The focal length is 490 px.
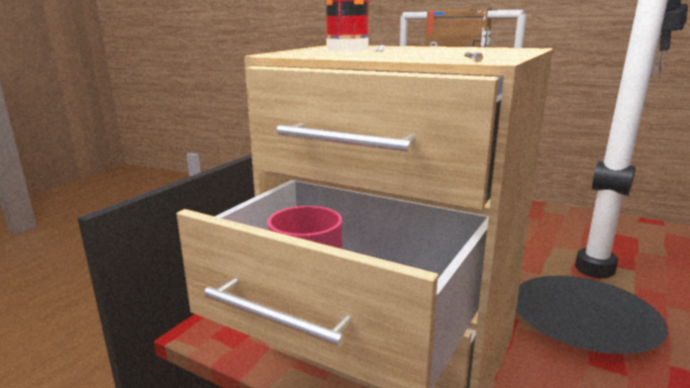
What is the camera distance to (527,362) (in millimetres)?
709

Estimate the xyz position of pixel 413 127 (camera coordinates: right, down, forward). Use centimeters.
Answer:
(6.9, -6.7, 50.2)

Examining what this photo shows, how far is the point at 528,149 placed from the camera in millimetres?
586

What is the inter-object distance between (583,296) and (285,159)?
1.945 feet

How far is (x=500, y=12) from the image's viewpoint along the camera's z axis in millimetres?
1011

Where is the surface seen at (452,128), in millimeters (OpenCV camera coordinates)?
(104, -63, 482)

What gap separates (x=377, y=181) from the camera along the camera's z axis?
54.2cm

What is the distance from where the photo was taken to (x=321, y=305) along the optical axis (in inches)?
17.99

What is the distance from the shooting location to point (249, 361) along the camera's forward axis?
0.707 m

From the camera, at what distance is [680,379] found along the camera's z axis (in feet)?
2.229

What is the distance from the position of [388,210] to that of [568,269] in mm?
516

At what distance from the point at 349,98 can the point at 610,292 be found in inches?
24.36

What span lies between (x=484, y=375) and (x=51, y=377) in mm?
1699

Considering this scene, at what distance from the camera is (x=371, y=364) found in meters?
0.448

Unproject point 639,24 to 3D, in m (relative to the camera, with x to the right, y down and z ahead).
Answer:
(0.477, -0.276, 0.831)

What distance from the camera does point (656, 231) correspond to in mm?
1131

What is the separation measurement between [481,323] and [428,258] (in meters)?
0.110
